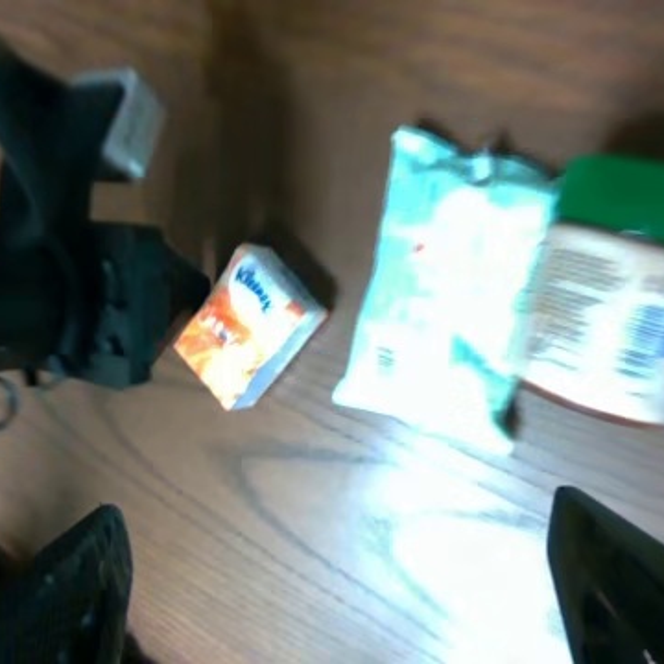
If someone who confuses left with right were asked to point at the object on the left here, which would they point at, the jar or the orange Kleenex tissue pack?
the jar

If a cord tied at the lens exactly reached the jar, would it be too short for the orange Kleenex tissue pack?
yes

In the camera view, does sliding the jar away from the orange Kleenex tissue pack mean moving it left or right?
right

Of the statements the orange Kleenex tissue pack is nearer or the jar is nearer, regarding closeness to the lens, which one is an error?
the orange Kleenex tissue pack is nearer

